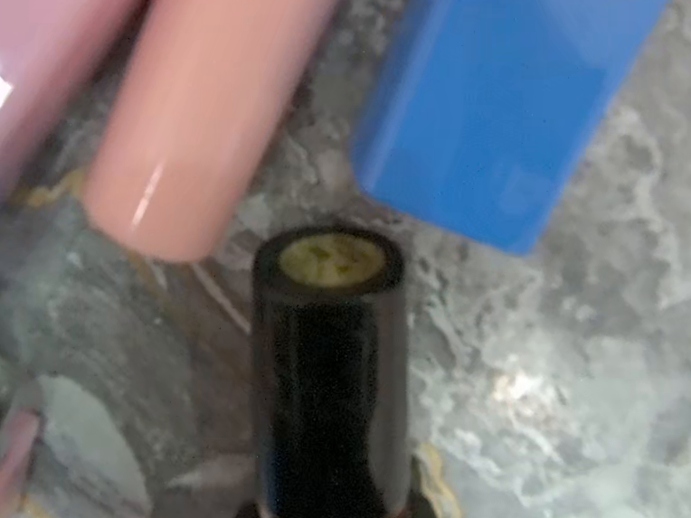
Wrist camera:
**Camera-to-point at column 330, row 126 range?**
7.3 cm.

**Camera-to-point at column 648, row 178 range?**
7.6 cm.

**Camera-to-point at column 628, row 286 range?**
8.3 cm.

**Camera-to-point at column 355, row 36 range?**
6.8 cm.

